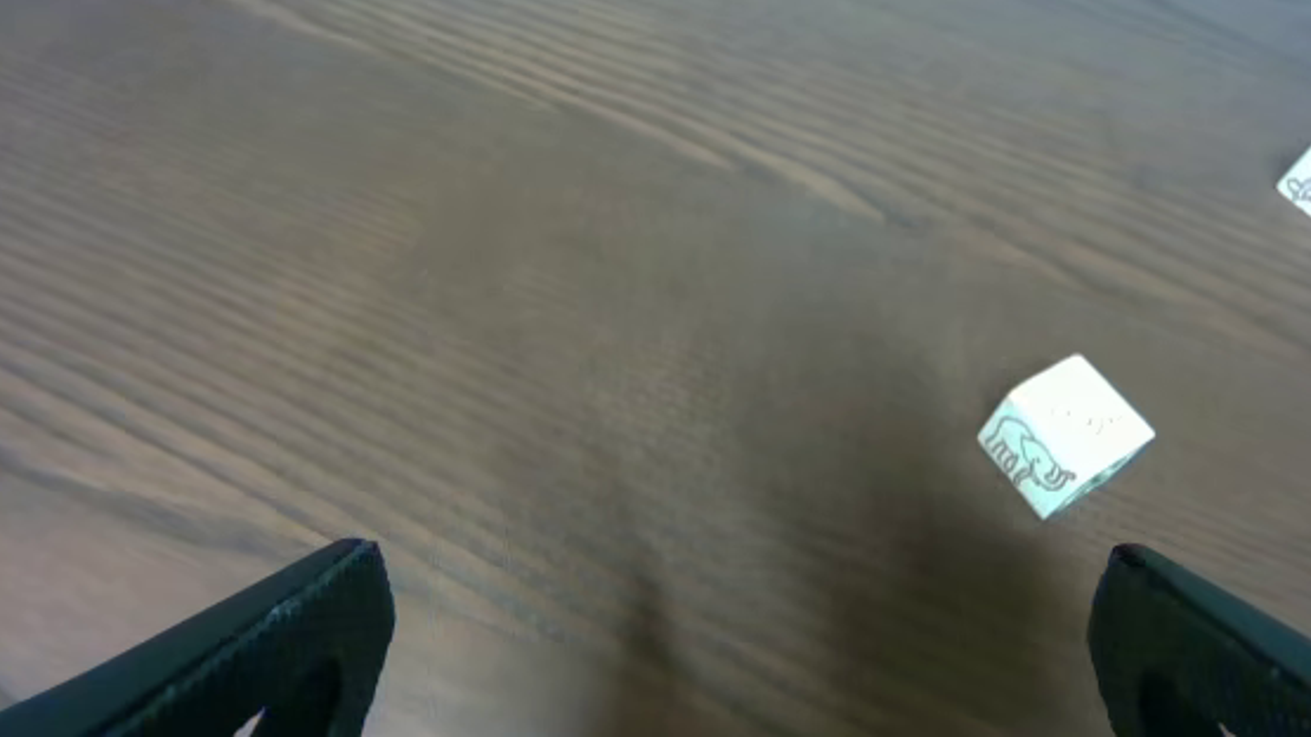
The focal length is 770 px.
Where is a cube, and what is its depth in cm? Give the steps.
Position in the image: (1064, 433)
Opposite edges: (1009, 479), (1112, 388)
Apparent span = √((1112 - 1009)² + (479 - 388)²) = 137 px
Actual span ≈ 3.8 cm
Distance from the camera = focal length · actual span / apparent span = 770 · 3.8 / 137 = 21.4 cm
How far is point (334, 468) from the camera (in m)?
0.21
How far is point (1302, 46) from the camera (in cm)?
40.2
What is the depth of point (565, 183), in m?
0.28
